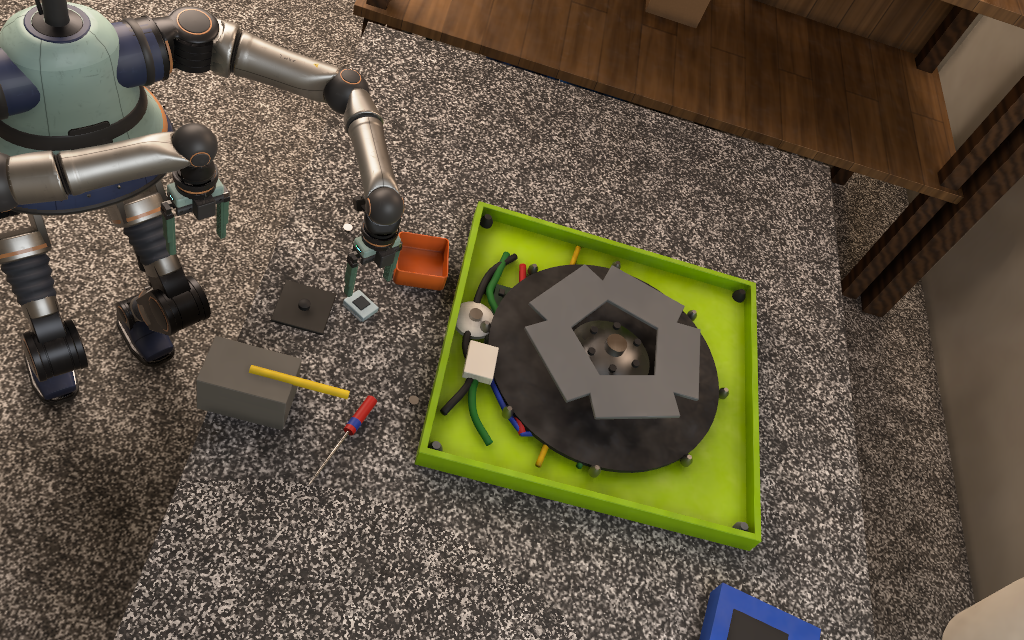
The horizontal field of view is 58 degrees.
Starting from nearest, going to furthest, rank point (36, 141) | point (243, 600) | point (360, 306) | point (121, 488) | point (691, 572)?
point (243, 600) < point (36, 141) < point (691, 572) < point (360, 306) < point (121, 488)

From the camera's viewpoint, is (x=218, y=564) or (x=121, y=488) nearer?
(x=218, y=564)

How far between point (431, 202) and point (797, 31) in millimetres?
1759

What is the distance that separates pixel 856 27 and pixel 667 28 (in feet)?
2.51

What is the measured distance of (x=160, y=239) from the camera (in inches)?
82.72

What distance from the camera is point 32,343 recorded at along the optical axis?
78.07 inches

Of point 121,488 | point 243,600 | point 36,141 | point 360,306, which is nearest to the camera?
point 243,600

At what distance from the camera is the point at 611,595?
1698mm

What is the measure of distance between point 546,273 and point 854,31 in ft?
6.34

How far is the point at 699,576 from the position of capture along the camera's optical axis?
176.7 centimetres

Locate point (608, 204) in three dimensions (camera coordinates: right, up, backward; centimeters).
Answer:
(23.7, 28.4, -228.8)

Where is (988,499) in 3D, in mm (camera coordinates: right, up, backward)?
(1448, -546, -2827)

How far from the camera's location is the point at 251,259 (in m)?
2.80

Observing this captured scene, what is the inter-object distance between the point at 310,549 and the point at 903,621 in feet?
6.13

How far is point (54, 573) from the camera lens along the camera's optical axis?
215.4 centimetres

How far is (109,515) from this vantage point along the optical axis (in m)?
2.26

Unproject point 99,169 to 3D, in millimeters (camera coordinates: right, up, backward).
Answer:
(-607, 221, -1369)

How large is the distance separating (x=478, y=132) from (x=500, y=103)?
0.14m

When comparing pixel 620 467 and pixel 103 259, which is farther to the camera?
pixel 103 259

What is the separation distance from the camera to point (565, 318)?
1.89m

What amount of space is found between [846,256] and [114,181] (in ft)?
9.24

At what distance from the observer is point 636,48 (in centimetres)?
292.5
